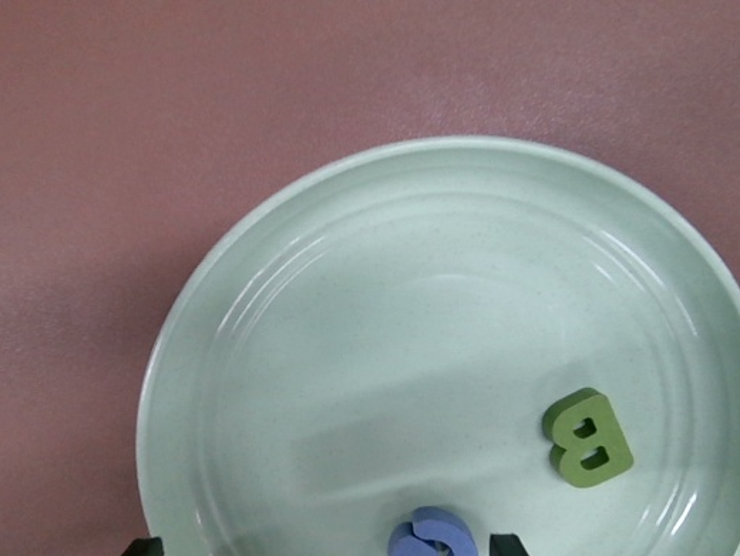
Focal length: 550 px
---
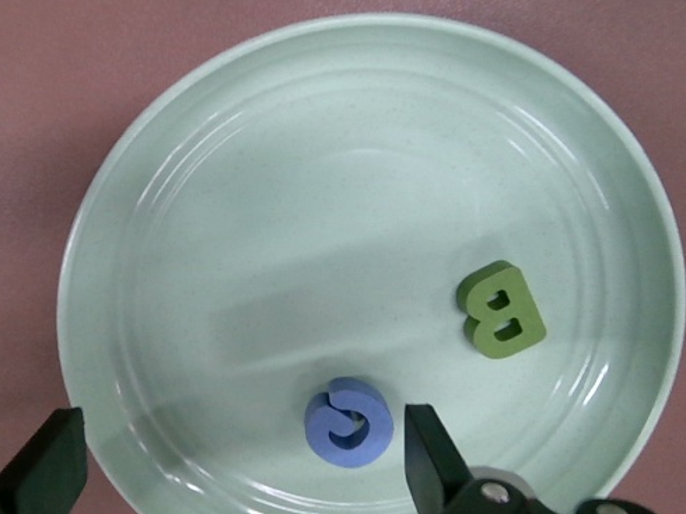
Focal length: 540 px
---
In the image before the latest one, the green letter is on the right.
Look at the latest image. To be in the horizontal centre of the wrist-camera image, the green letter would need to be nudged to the left.
